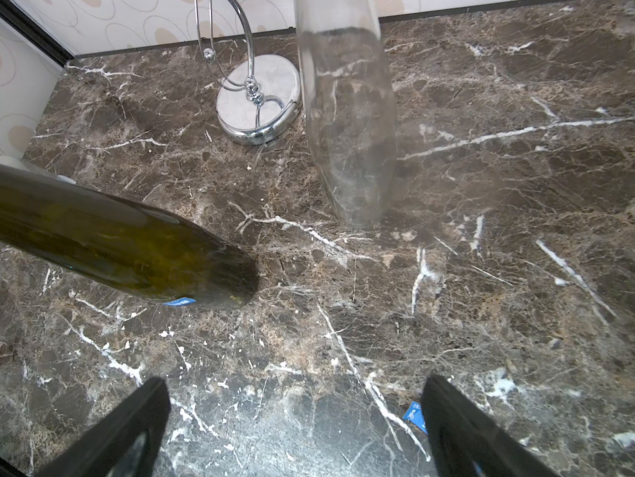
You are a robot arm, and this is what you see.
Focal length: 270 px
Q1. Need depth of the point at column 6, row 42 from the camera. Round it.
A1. 21 inches

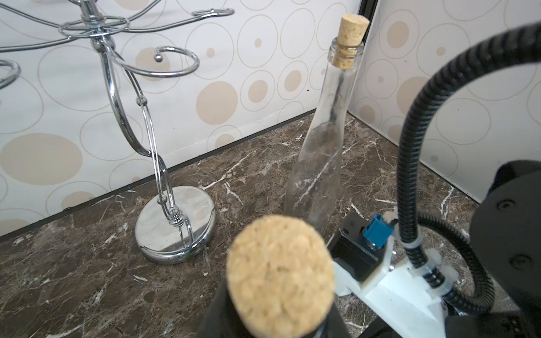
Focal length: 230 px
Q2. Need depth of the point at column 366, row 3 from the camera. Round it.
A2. 22 inches

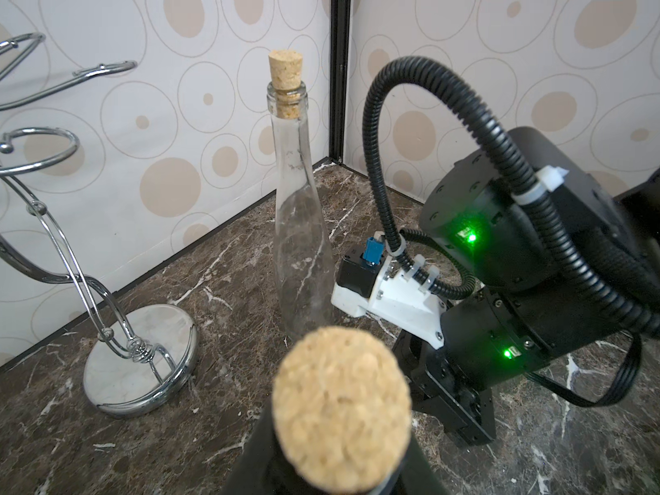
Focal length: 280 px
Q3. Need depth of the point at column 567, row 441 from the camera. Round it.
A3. 13 inches

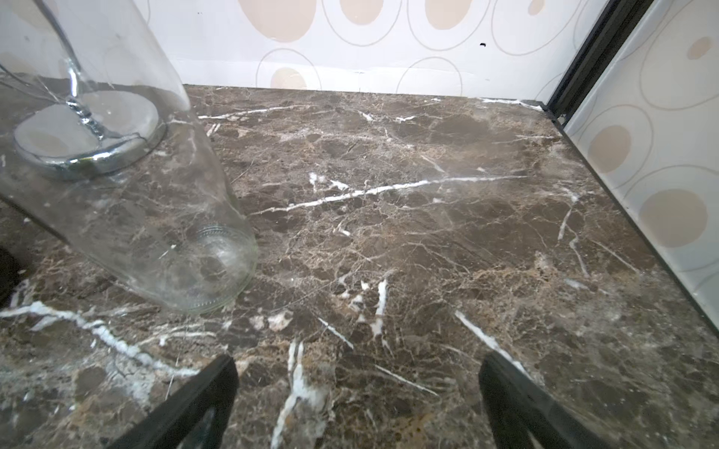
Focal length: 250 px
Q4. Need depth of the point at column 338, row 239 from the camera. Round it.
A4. 8 inches

